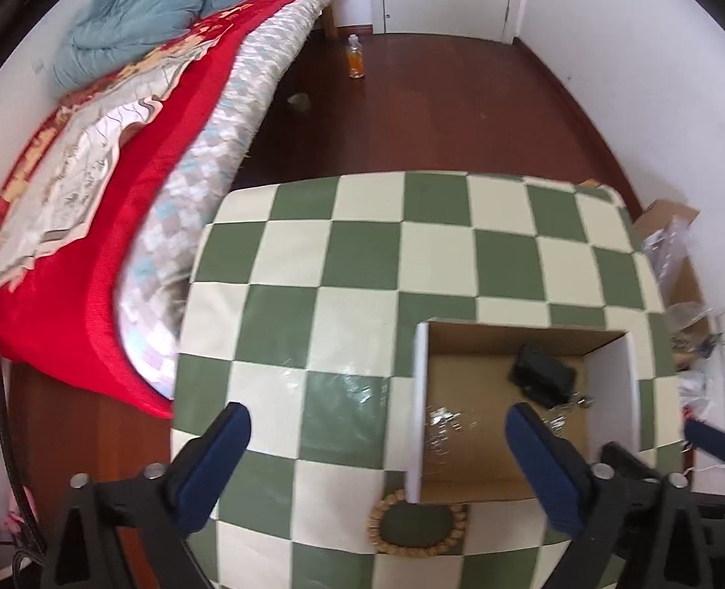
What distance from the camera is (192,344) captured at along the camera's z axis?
28.3 centimetres

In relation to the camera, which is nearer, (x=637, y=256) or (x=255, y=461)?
(x=255, y=461)

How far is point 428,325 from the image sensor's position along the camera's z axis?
20.5 cm

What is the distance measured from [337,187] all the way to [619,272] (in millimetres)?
348

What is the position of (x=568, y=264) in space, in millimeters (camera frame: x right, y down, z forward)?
(222, -36, 284)

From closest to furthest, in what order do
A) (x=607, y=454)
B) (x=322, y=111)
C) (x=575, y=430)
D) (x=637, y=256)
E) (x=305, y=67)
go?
1. (x=607, y=454)
2. (x=575, y=430)
3. (x=637, y=256)
4. (x=322, y=111)
5. (x=305, y=67)

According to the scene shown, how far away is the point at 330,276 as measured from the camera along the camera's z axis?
0.980 ft

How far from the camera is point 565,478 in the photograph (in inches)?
2.33

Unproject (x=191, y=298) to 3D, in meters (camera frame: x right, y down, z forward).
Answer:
(-0.187, 0.002, 0.304)

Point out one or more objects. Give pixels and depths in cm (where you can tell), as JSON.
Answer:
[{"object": "wooden bead bracelet", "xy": [415, 521]}, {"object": "orange bottle", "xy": [356, 60], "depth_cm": 114.5}, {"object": "open cardboard box", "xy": [634, 391], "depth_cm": 16.2}, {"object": "red cover", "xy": [124, 202], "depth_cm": 31.8}, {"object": "green-and-cream checked table", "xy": [354, 264], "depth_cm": 30.2}]

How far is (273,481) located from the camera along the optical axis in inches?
8.90

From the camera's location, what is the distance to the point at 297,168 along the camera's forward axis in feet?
3.217

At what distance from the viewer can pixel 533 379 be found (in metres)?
0.210

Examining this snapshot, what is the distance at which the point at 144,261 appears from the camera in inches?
12.13

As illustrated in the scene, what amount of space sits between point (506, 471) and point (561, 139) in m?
1.320

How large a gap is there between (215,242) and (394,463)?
29.7cm

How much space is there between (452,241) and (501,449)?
204 millimetres

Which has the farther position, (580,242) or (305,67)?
(305,67)
